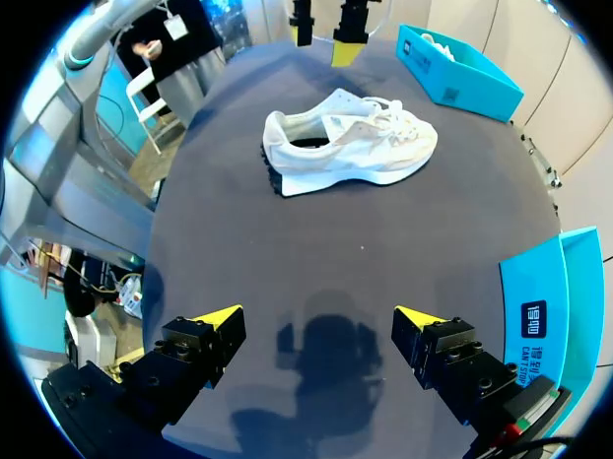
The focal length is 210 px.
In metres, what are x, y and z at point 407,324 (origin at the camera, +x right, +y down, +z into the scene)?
(0.053, 0.050, 0.092)

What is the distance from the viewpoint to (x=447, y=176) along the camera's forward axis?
0.994ft

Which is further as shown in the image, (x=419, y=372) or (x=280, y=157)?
(x=280, y=157)

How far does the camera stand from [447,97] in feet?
1.146

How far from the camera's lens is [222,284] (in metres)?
0.284

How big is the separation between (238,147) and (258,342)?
1.155ft

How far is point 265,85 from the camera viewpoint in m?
0.469

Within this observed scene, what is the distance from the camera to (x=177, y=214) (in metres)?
0.341

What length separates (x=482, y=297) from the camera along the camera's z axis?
0.729ft

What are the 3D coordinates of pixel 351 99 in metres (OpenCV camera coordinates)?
(0.062, -0.189, 0.254)

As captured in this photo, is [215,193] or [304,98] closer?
[215,193]

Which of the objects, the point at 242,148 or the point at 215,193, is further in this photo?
the point at 242,148

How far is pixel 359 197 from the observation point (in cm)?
30.7

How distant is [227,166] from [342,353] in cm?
36.6

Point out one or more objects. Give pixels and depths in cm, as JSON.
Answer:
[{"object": "shoe", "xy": [350, 150], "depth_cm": 24.5}]

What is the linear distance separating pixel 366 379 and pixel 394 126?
340 mm

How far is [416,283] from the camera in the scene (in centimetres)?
25.0

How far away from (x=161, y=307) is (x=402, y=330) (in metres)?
0.368
